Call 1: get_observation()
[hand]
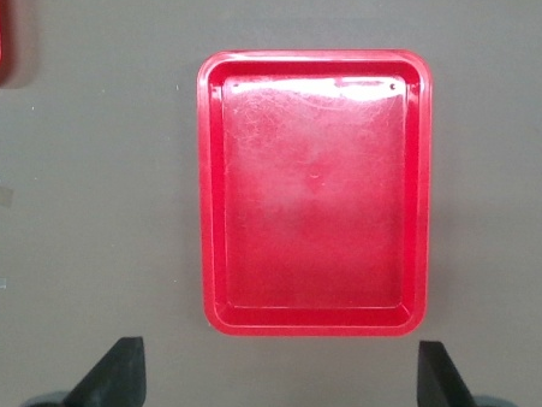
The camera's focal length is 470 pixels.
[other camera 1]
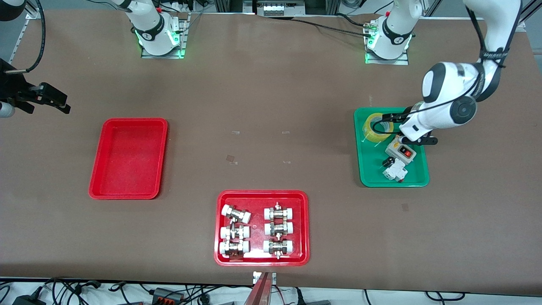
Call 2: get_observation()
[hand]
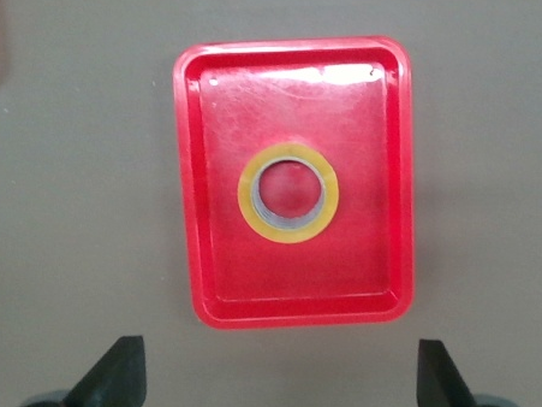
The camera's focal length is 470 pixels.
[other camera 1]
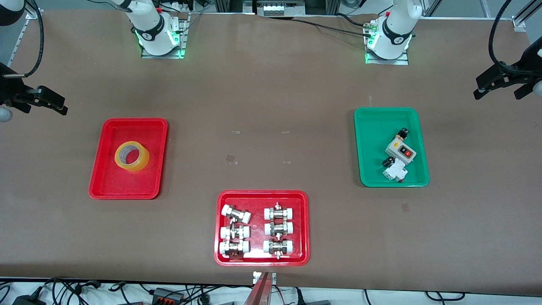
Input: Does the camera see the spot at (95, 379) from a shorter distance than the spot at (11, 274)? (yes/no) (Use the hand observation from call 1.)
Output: Yes
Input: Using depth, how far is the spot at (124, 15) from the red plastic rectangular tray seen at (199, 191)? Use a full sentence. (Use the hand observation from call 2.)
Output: The segment joining the spot at (124, 15) and the red plastic rectangular tray seen at (199, 191) has a length of 22 centimeters.
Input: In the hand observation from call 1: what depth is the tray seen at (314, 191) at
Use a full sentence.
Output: The picture puts the tray seen at (314, 191) at a depth of 56 centimeters.
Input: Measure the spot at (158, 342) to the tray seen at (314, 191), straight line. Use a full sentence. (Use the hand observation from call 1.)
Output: Measured point to point, the spot at (158, 342) and the tray seen at (314, 191) are 28 centimeters apart.
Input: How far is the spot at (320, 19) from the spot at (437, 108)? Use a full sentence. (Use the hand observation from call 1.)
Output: The actual distance between the spot at (320, 19) and the spot at (437, 108) is close to 17 centimeters.
